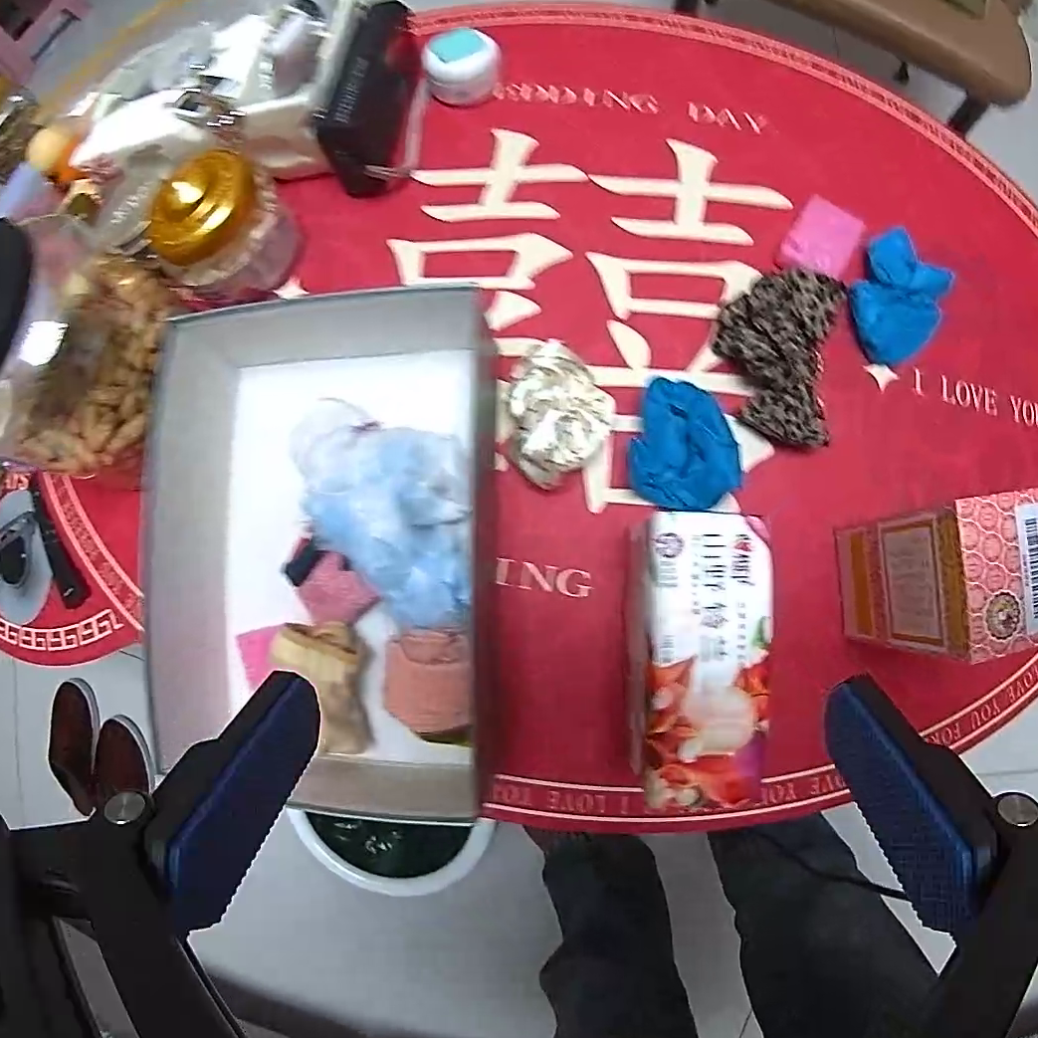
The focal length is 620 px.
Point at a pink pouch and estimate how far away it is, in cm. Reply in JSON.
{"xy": [333, 592], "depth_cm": 34.3}
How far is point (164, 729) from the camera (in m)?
0.290
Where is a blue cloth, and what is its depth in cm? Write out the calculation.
Location: (684, 449)
Edges: (636, 435), (741, 463)
Apparent size = √((741 - 636)² + (463 - 435)²) = 109 px
Actual size ≈ 6.4 cm
Distance = focal length · actual size / apparent size = 620 · 6.4 / 109 = 36.4 cm
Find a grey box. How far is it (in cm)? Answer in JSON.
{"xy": [477, 519], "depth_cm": 30.2}
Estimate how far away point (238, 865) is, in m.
0.072
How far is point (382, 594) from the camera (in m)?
0.333
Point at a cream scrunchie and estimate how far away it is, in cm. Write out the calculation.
Location: (559, 412)
Edges: (511, 376), (593, 458)
Apparent size = √((593 - 511)² + (458 - 376)²) = 116 px
Actual size ≈ 6.8 cm
Distance = focal length · actual size / apparent size = 620 · 6.8 / 116 = 36.3 cm
